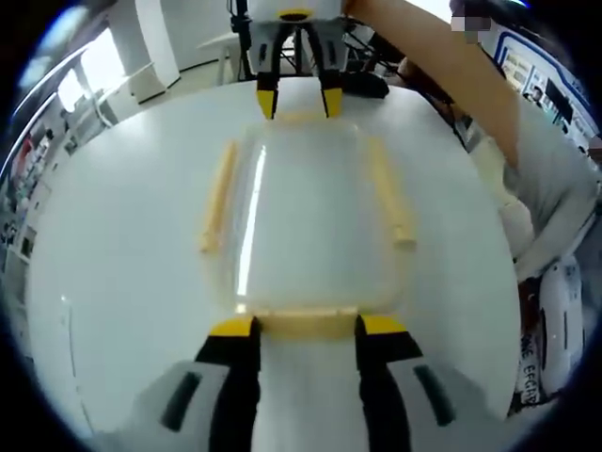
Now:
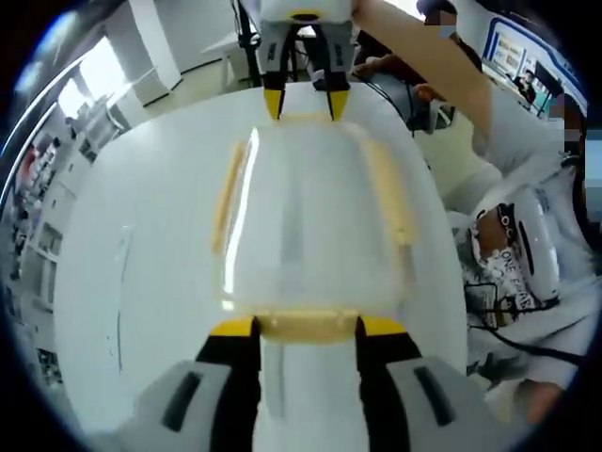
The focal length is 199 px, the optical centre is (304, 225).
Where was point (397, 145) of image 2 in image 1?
[474, 207]
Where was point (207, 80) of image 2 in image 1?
[205, 79]
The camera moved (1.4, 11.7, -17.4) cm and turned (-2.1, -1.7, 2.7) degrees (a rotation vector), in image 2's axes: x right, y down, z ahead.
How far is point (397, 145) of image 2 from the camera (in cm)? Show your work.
Same point in image 1: (474, 207)
Lens distortion: too large to triangulate
Depth by eye ≈ 32.5 cm
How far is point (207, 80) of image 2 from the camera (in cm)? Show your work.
Same point in image 1: (205, 79)
Lens distortion: too large to triangulate
Depth by eye ≈ 224.0 cm
